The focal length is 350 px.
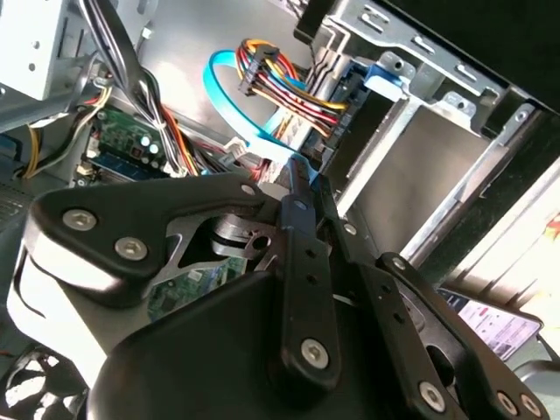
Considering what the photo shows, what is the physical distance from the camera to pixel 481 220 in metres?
0.17

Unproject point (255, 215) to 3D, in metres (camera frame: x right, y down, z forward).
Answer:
(-0.007, 0.002, 0.112)

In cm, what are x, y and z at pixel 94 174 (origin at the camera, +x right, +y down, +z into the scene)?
(-16.8, -3.0, 31.3)

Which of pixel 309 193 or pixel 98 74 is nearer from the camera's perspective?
pixel 309 193

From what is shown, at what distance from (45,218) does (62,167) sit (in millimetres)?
317

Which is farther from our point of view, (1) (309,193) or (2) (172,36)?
(2) (172,36)

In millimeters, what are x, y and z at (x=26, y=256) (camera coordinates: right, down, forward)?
(-53, 10, 72)

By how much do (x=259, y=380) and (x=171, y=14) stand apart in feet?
1.00

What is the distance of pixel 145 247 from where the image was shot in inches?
2.88

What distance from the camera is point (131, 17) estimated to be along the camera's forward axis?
0.751 feet

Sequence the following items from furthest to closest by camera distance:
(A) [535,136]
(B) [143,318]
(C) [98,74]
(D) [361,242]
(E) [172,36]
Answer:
(E) [172,36], (C) [98,74], (A) [535,136], (D) [361,242], (B) [143,318]

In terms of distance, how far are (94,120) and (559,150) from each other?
32.7 centimetres

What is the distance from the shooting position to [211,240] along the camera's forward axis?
10.8 centimetres

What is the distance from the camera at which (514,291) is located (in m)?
0.41

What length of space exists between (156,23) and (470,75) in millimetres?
252

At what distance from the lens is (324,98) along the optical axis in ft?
0.56

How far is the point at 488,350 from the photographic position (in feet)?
0.30

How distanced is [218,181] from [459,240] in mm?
129

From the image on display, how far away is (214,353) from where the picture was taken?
0.208ft

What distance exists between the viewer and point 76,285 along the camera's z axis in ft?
0.22

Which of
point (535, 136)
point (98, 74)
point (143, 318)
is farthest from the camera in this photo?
point (98, 74)

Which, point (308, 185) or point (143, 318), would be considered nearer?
point (143, 318)

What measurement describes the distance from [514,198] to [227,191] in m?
0.14
